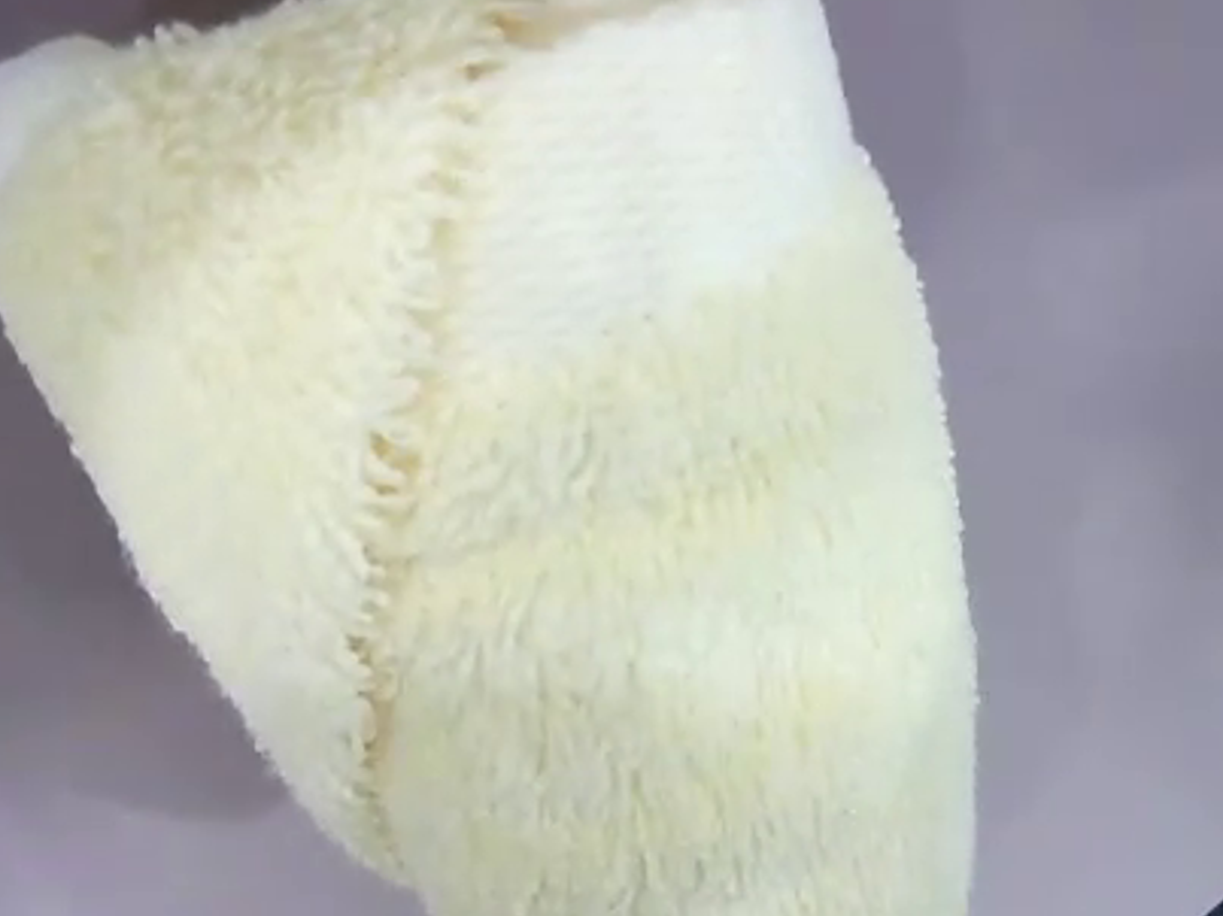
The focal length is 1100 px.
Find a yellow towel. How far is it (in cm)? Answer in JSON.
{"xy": [459, 301], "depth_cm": 8.9}
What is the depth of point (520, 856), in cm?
10.0
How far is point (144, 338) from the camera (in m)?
0.088
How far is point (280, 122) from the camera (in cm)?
8.4
